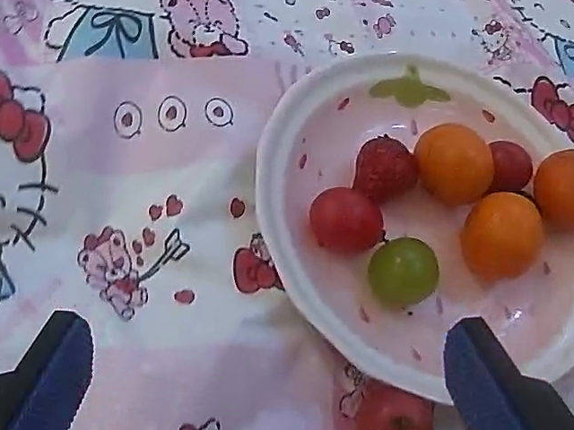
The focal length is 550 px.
Which of the red tomato seen at column 395, row 421 or the green grape seen at column 399, row 267 leaves more empty space between itself and the bottom of the image?
A: the red tomato
B: the green grape
=> B
In an unaltered print of this photo, which half, left or right, should you tell a friend to check for the green grape seen at column 399, row 267?
A: right
B: left
=> A
If y grows downward from the top of the photo, does the green grape seen at column 399, row 267 have a bigger y than the red tomato seen at column 395, row 421?
A: no
B: yes
=> A
If you read the photo like a line of Hebrew text, does the green grape seen at column 399, row 267 come after or before the middle?
A: after
B: before
=> B
